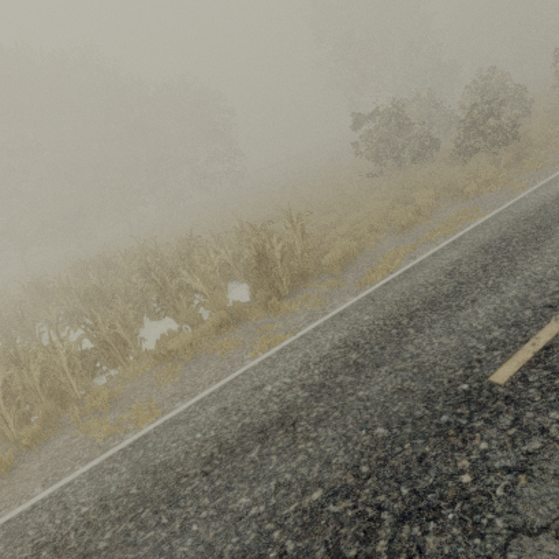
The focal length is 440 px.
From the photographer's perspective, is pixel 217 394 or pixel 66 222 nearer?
pixel 217 394

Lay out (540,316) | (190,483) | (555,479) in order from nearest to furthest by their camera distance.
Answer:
(555,479)
(190,483)
(540,316)

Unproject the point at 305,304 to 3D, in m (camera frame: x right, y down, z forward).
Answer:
(0.51, 0.49, 9.70)

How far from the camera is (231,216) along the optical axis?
84.9ft

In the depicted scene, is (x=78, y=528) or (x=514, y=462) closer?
(x=514, y=462)

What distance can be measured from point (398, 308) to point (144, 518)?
198 inches

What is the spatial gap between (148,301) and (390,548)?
10368 millimetres

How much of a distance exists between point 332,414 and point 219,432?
1567 millimetres

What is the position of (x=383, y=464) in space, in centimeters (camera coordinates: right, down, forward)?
(99, 179, 459)

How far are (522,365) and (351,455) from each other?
7.39 feet

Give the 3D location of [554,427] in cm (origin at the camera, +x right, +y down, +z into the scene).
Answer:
(251, 134, 443)

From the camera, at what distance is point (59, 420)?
27.3 ft

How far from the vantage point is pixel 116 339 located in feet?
34.8

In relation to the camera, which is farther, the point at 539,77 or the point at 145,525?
the point at 539,77

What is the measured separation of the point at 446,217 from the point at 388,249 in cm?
246

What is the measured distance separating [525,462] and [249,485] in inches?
104

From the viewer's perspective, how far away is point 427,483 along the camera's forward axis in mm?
4237

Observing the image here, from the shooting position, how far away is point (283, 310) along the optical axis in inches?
384

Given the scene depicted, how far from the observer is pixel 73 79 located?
109 ft

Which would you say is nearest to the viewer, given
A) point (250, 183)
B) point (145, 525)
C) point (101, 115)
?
point (145, 525)

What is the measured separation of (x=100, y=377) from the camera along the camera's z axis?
34.0ft
